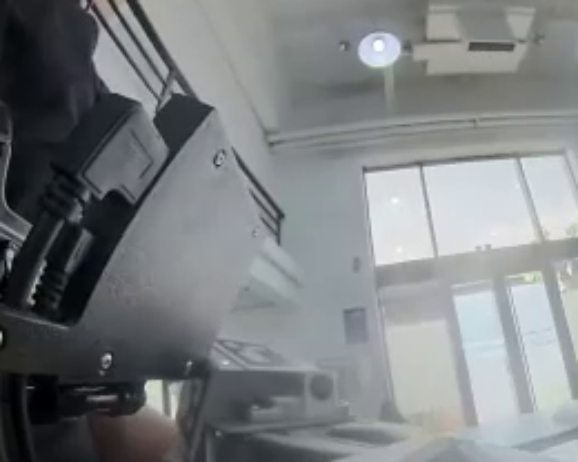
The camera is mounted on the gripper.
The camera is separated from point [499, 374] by 4.74 m.
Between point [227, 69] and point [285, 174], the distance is 2.34 m.
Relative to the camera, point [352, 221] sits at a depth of 6.44 m.
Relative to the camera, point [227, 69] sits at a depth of 5.61 m.
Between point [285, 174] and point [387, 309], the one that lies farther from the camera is point [285, 174].
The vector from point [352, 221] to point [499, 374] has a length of 3.99 m.
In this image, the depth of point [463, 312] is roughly 5.38 m.
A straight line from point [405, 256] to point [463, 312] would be 1.54 m long.
